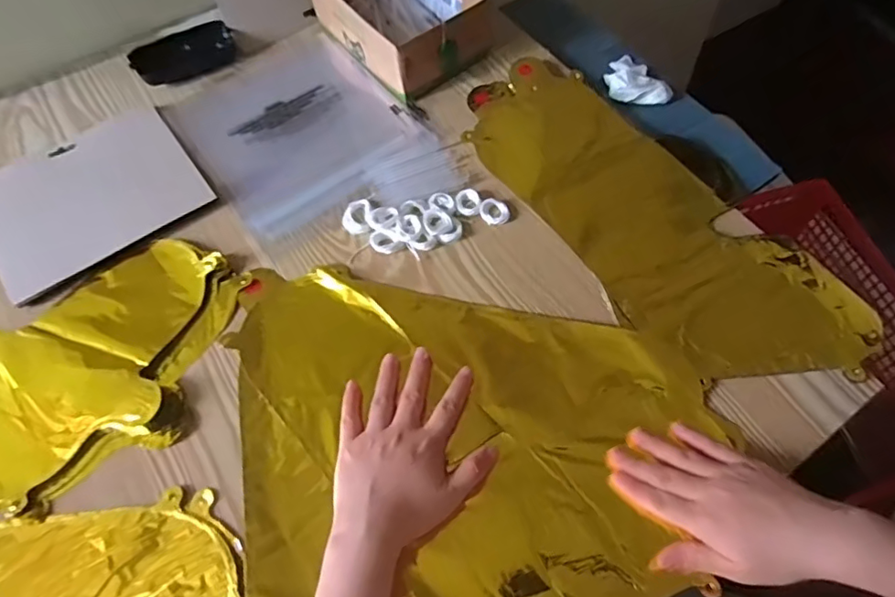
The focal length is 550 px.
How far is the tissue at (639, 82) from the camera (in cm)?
61.9
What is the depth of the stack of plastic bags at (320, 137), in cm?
58.5
